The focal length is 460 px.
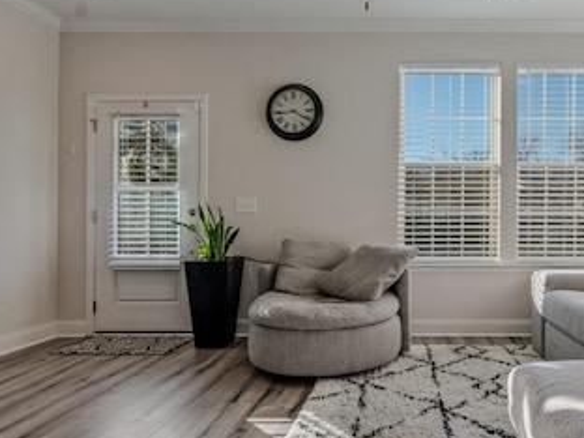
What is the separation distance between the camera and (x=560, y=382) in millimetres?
1152

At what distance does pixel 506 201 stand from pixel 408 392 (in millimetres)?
1982

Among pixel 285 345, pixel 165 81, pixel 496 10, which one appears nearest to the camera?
pixel 285 345

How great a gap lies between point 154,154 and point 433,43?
259 cm

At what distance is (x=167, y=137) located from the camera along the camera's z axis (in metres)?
4.28

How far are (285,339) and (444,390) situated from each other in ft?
3.28

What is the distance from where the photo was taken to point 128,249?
4.33 m

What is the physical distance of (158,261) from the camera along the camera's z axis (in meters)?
4.24

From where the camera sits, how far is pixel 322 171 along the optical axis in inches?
156

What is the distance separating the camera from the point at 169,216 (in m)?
4.27

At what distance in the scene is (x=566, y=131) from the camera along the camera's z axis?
11.6 ft

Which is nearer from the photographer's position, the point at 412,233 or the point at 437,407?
the point at 437,407

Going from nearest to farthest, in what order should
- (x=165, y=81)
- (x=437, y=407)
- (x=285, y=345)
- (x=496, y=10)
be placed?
(x=437, y=407) < (x=285, y=345) < (x=496, y=10) < (x=165, y=81)

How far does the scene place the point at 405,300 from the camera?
3.23m

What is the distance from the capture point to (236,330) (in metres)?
4.04

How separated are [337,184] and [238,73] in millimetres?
1281

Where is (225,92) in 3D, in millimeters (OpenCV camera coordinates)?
(-508, -1085, 4156)

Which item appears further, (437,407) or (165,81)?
(165,81)

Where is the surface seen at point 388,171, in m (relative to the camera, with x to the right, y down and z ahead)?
(0.86, -0.41, 3.84)

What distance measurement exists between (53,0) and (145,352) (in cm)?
283

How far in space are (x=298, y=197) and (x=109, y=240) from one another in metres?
1.66

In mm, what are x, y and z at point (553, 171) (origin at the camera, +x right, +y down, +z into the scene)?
(2253, -413, 3553)

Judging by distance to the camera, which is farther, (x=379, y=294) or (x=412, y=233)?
(x=412, y=233)
